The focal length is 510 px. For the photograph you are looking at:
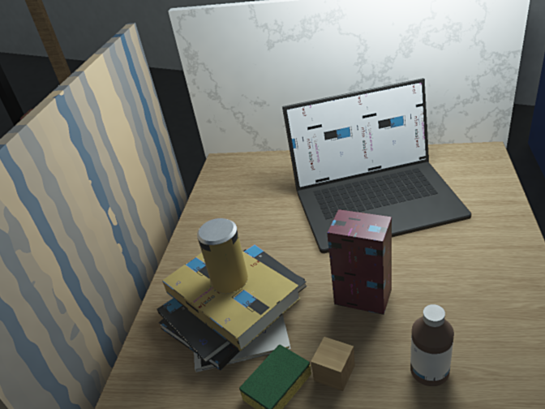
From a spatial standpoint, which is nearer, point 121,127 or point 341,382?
point 341,382

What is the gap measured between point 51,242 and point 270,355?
1.421ft

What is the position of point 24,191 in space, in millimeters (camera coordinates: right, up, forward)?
(-402, 20, 853)

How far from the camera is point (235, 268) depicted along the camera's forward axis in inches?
34.07

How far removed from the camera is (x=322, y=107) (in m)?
1.145

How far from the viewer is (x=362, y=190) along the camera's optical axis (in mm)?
1181

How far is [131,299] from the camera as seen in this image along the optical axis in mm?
1204

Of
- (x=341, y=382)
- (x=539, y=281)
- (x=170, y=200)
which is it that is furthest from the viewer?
(x=170, y=200)

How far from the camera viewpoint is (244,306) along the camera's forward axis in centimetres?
86.7

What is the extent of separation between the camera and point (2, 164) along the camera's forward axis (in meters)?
0.805

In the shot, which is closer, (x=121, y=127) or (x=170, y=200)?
(x=121, y=127)

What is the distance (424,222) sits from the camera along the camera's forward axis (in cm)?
105.9

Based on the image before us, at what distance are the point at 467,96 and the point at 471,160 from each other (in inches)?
6.18

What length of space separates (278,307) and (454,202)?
19.08 inches

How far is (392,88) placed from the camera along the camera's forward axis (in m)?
1.152

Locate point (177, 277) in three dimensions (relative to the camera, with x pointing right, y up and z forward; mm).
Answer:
(-174, -135, 947)

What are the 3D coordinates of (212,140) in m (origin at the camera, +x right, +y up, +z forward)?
(-0.165, 0.175, 1.410)

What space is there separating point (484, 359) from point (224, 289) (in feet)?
1.451

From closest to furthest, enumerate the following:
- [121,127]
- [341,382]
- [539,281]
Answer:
1. [341,382]
2. [539,281]
3. [121,127]

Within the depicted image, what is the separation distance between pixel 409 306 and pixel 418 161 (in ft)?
1.476

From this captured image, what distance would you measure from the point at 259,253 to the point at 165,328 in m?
0.227

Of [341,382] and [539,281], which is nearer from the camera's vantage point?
[341,382]

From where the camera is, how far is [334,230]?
0.830 m
